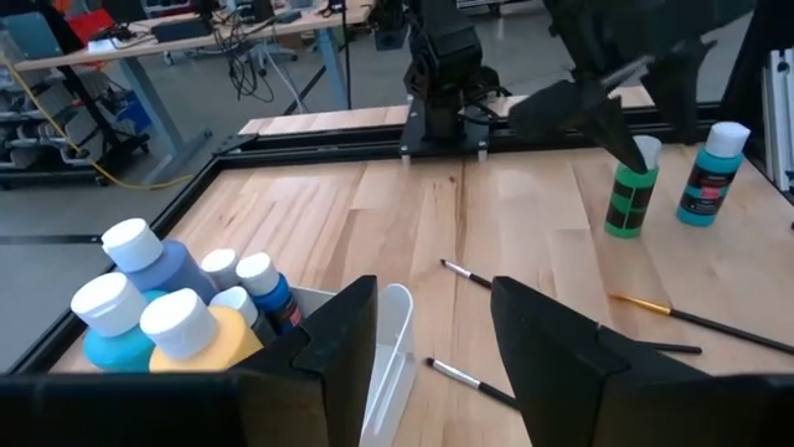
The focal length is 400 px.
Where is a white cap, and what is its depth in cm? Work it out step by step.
Position in the image: (108, 303)
Endpoints: (88, 283), (132, 327)
Size in the image = √((132 − 88)² + (327 − 283)²) = 62 px
Actual size ≈ 3.1 cm
Distance from the camera = focal length × actual size / size in the image = 400 × 3.1 / 62 = 20.0 cm
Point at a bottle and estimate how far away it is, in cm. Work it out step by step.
Position in the image: (717, 162)
Endpoints: (689, 223), (736, 123)
Size in the image = √((736 − 689)² + (223 − 123)²) = 110 px
Actual size ≈ 10.0 cm
Distance from the camera = focal length × actual size / size in the image = 400 × 10.0 / 110 = 36.4 cm
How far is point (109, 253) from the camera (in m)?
0.24
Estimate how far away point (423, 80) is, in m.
0.50
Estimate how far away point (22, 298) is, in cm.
182.1
